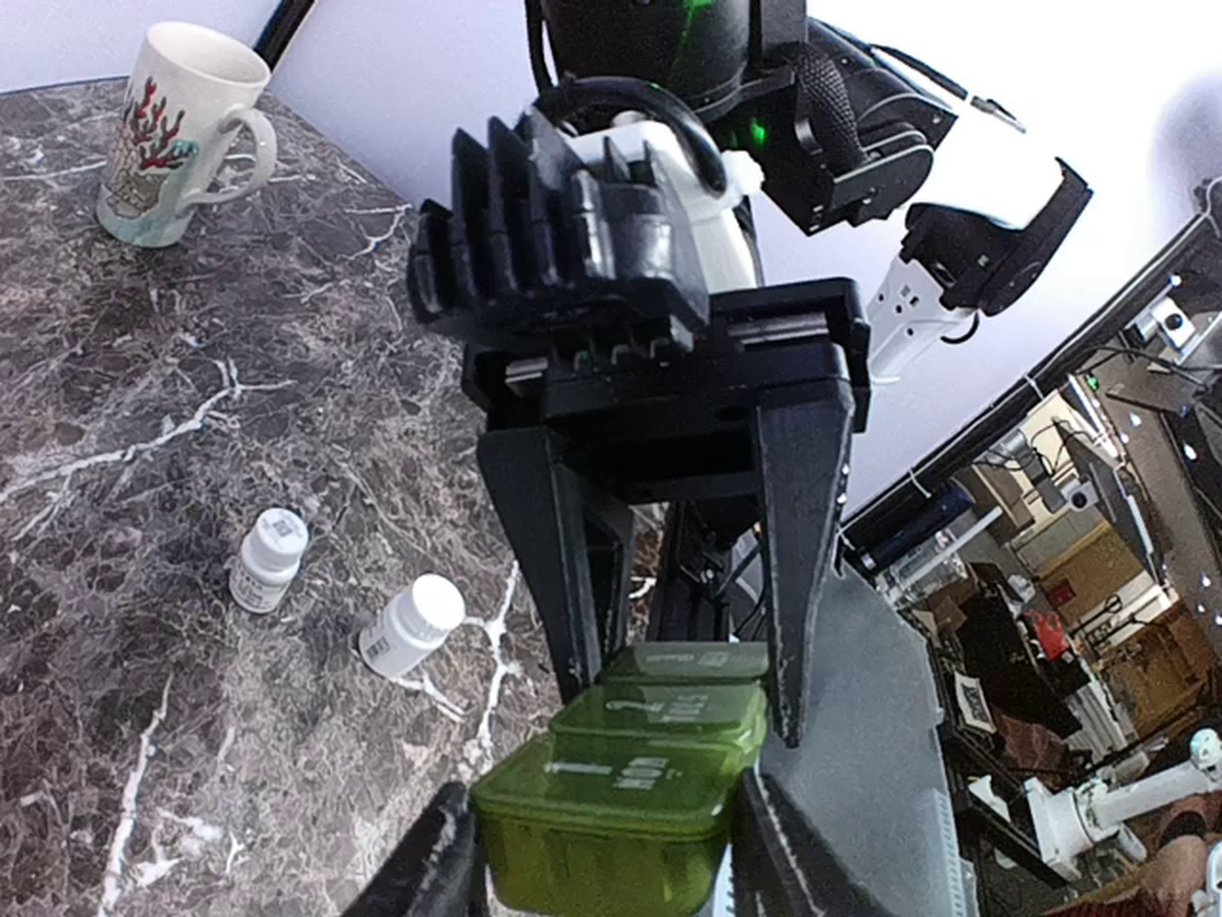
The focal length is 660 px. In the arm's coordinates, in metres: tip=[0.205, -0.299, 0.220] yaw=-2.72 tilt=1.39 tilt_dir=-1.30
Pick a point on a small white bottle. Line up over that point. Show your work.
Small white bottle: at (264, 568)
Going straight down, the gripper lands at: (610, 808)
Gap right in the image ≈ -0.053 m
Gap up in the image ≈ 0.142 m
Image right, in the arm's axes = (cos(yaw), sin(yaw)) = (cos(-2.72), sin(-2.72)) = (-0.912, -0.409)
Image up, in the arm's axes = (-sin(yaw), cos(yaw)) = (0.409, -0.912)
Move = gap right × image right + gap up × image up = -0.053 × (-0.912, -0.409) + 0.142 × (0.409, -0.912) = (0.106, -0.108) m
Target = tip + move = (0.205, -0.299) + (0.106, -0.108) = (0.311, -0.407) m
Length of the move = √(0.106² + (-0.108)²) = 0.151 m
Lined up already (within 0.02 m)? 0.151 ≥ 0.02, so no
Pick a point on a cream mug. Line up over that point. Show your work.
Cream mug: at (197, 81)
Going straight down, the gripper lands at: (610, 808)
Gap right in the image ≈ -0.245 m
Gap up in the image ≈ 0.324 m
Image right, in the arm's axes = (cos(yaw), sin(yaw)) = (cos(-2.72), sin(-2.72)) = (-0.912, -0.409)
Image up, in the arm's axes = (-sin(yaw), cos(yaw)) = (0.409, -0.912)
Move = gap right × image right + gap up × image up = -0.245 × (-0.912, -0.409) + 0.324 × (0.409, -0.912) = (0.356, -0.195) m
Target = tip + move = (0.205, -0.299) + (0.356, -0.195) = (0.561, -0.494) m
Length of the move = √(0.356² + (-0.195)²) = 0.406 m
Lined up already (within 0.02 m)? 0.406 ≥ 0.02, so no
